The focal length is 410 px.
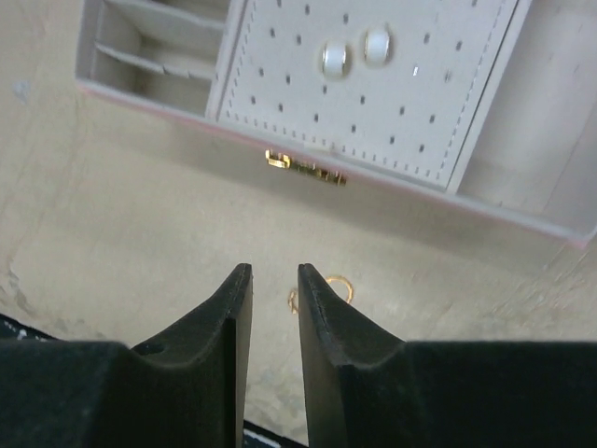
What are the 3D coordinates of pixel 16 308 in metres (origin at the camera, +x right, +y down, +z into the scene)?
(-0.228, 0.068, 0.312)

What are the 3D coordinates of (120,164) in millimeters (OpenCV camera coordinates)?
(-122, -41, 273)

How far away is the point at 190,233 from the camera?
27.3 centimetres

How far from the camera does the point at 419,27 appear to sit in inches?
6.24

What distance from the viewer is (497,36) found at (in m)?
0.154

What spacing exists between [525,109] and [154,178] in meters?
0.217

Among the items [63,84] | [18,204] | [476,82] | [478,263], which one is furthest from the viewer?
[18,204]

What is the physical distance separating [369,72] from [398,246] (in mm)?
118

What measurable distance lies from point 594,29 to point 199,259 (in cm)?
24.1

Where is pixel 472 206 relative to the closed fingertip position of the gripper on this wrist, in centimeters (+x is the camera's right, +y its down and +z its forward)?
(7.6, -2.4, 1.2)

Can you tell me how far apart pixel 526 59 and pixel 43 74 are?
11.48 inches

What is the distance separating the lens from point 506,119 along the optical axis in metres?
0.188

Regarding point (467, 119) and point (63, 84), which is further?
point (63, 84)

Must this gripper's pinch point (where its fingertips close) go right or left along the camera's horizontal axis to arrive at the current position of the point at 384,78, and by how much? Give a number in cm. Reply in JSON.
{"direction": "right", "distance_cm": 4.3}

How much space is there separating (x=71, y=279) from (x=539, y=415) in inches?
12.94

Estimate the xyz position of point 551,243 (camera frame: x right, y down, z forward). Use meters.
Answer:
(0.143, 0.011, 0.235)

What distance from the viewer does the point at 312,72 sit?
168 millimetres

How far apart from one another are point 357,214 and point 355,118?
91mm

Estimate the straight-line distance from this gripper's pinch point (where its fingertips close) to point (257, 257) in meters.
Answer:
0.120

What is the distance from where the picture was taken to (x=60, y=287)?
0.301m

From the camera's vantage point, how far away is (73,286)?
11.75 inches

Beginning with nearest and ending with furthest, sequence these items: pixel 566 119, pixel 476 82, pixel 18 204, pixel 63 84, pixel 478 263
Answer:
pixel 476 82 < pixel 566 119 < pixel 478 263 < pixel 63 84 < pixel 18 204

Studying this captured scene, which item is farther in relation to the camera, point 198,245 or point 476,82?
point 198,245

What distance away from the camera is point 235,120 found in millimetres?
177

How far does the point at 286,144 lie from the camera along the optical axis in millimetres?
171

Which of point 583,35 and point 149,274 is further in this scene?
point 149,274

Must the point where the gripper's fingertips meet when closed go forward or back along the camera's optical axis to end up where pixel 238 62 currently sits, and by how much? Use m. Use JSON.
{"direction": "forward", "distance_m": 0.023}
